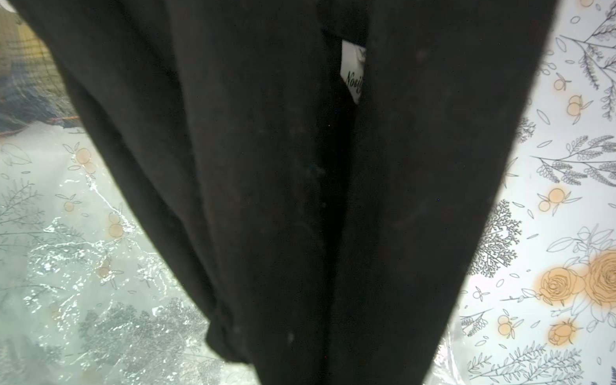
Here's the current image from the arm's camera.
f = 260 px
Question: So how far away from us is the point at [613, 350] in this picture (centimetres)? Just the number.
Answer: 20.4

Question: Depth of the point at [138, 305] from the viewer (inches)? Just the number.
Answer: 9.3

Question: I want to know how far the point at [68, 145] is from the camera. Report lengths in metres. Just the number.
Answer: 0.224

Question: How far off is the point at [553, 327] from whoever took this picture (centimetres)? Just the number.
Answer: 20.6

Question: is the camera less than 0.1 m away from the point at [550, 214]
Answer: No.

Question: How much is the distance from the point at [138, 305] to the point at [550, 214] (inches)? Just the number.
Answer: 13.7

